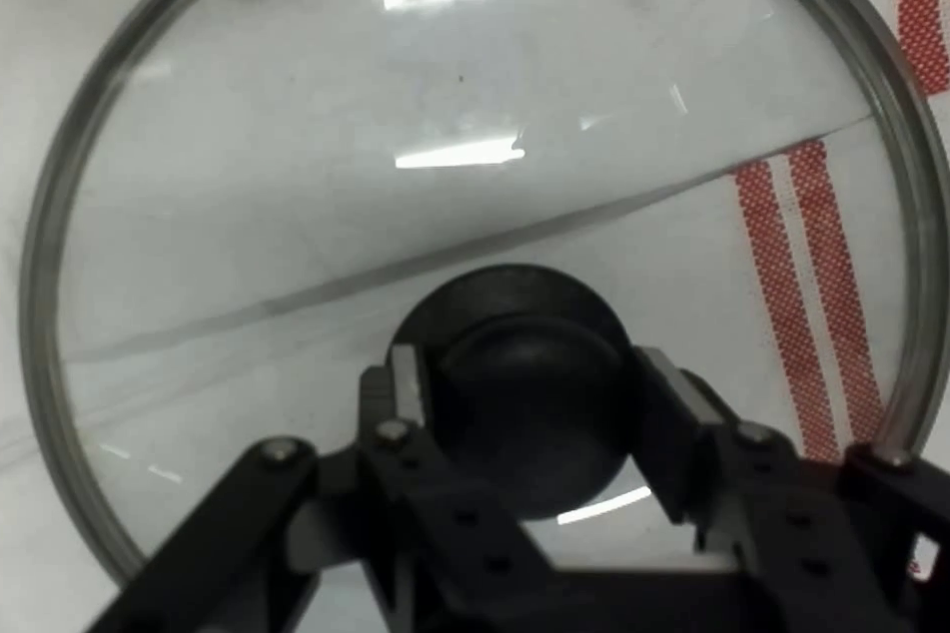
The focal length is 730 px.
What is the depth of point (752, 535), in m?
0.09
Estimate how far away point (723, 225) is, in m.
0.20
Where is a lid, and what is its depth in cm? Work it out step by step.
Location: (367, 123)
Edge pixels: (23, 286), (937, 138)
Span in pixels = sqrt((937 - 23)**2 + (286 - 138)**2) = 926 px
Physical span ~ 24.7 cm
Distance = focal length * physical span / span in pixels = 730 * 24.7 / 926 = 19.5 cm
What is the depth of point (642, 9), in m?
0.19
